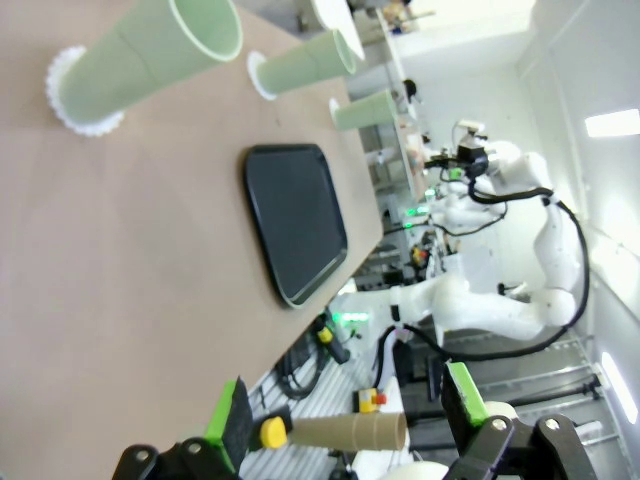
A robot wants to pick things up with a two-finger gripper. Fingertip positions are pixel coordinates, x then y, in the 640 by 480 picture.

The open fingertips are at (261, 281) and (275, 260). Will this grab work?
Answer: Yes

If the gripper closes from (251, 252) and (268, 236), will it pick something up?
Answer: Yes

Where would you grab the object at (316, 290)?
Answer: [[311, 274], [322, 294]]

